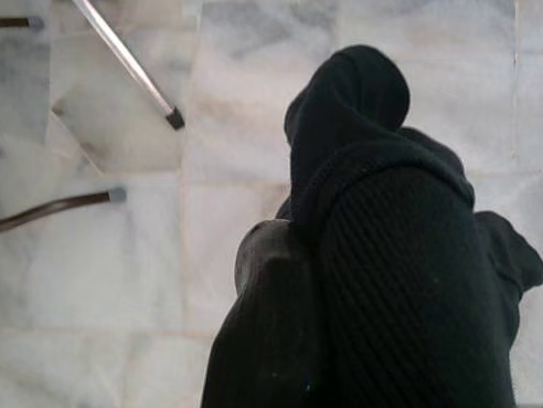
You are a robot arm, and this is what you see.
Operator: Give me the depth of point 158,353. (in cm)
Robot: 75 centimetres
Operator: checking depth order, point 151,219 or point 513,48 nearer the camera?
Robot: point 513,48
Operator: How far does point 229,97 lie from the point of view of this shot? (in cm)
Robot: 80 centimetres
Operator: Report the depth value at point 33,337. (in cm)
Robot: 83 centimetres
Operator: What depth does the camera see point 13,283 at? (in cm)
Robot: 87 centimetres
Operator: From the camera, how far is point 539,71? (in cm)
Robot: 65 centimetres
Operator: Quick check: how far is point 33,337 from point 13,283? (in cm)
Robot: 11 centimetres
